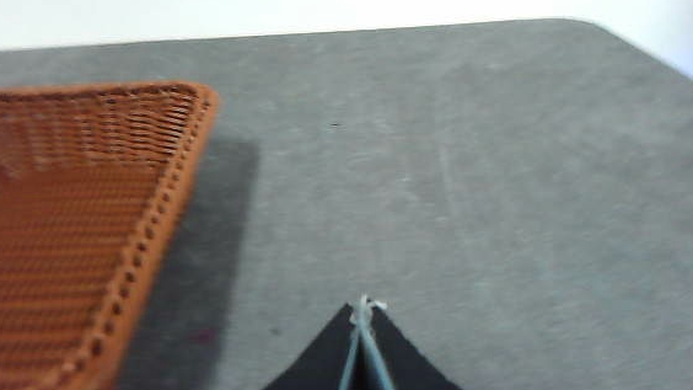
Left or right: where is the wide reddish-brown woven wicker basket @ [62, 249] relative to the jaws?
Left.

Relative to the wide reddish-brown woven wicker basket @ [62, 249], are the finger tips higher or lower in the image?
Lower.

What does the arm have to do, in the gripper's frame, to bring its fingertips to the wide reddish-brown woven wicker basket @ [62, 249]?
Left by 18.3 centimeters, down by 7.1 centimeters, forward by 19.0 centimeters.

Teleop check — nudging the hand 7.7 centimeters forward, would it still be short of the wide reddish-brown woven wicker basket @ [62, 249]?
Yes.

